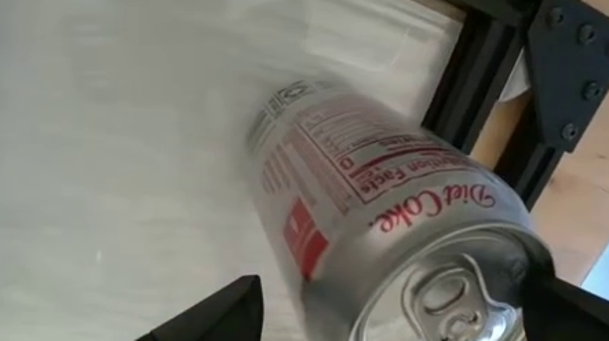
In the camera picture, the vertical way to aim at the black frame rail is up.
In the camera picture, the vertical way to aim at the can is up.
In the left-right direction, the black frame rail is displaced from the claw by 65 mm to the right.
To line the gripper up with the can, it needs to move 2 mm to the right.
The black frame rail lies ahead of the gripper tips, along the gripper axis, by 110 mm.
